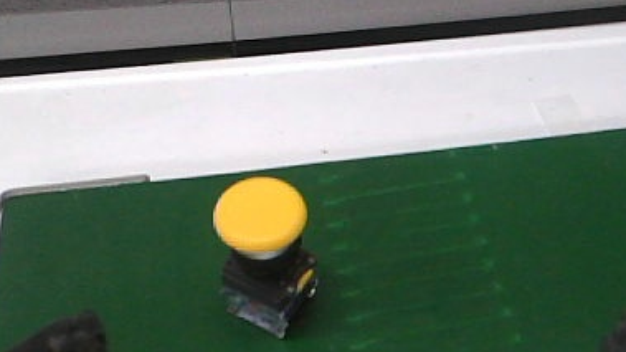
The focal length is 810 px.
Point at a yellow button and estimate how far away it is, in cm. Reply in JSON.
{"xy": [260, 214], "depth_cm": 33.5}
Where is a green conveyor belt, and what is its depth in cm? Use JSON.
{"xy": [479, 266], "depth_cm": 40.7}
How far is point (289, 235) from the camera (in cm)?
33.2
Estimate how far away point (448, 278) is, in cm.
40.2
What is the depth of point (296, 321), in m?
0.384
